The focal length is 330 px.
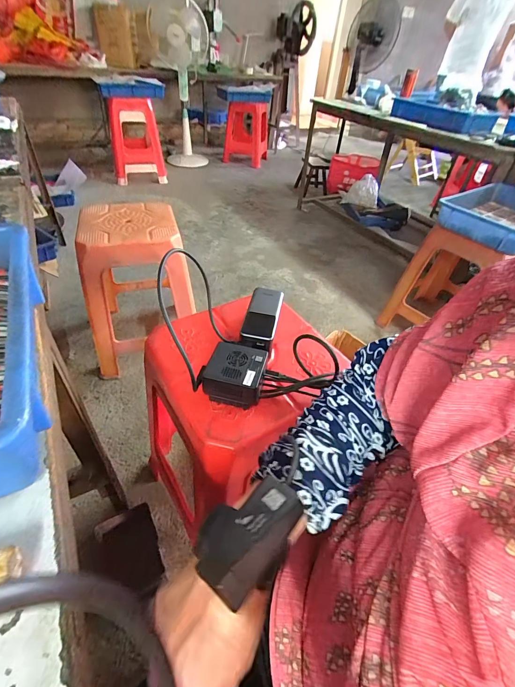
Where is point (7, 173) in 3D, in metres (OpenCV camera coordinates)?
(-0.513, -0.349, 0.667)

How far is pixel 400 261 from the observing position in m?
1.881

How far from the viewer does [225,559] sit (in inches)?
6.93

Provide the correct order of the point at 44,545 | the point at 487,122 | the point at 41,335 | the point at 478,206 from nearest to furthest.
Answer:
the point at 44,545, the point at 41,335, the point at 478,206, the point at 487,122

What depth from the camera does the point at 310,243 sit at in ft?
6.666

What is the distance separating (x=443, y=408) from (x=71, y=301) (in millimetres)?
1556

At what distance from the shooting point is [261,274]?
1.744 metres

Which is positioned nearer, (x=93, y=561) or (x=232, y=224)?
(x=93, y=561)

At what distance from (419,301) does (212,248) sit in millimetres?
1168

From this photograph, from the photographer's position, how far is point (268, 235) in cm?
214.1

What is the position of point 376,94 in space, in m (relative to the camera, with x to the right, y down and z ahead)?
(0.754, -1.584, 2.071)

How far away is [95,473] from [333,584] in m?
0.533

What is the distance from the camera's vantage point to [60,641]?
172mm

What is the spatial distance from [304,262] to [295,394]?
1.530m

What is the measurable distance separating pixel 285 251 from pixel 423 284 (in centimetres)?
81.3

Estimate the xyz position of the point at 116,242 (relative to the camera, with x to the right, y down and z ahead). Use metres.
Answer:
(-0.382, -0.273, 0.877)

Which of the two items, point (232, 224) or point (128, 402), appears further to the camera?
point (232, 224)

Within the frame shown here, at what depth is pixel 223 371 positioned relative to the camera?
1.438ft

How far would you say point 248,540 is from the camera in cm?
18.1

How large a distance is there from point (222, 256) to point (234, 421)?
155.8cm

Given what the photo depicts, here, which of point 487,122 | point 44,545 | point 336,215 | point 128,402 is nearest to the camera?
point 44,545

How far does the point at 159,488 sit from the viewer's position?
862 millimetres

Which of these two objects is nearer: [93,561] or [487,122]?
[93,561]
